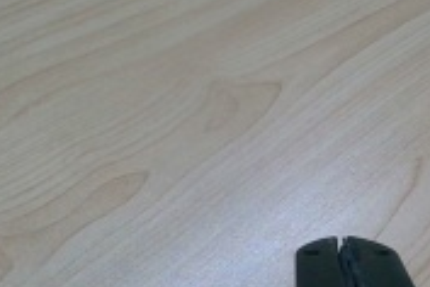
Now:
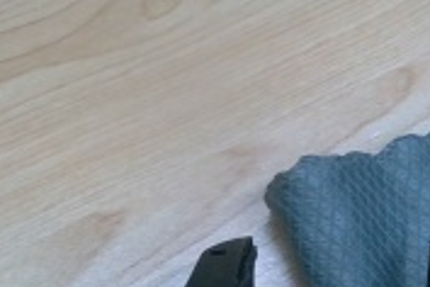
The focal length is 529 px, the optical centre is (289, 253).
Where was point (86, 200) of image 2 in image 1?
out of view
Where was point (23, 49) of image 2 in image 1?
out of view
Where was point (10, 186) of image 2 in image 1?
out of view
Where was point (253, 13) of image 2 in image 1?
[81, 268]
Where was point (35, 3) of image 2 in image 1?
out of view
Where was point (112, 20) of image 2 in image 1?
out of view
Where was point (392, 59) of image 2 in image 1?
out of view
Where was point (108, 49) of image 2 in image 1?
out of view
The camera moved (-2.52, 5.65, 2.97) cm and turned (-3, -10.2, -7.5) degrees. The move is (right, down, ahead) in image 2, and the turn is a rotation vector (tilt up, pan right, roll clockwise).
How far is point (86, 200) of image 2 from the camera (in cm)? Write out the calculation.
Match in image 1: out of view, so can't triangulate
Depth by eye ≈ 12.3 cm
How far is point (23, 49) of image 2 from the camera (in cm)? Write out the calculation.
Match in image 1: out of view, so can't triangulate
Depth by eye ≈ 14.1 cm
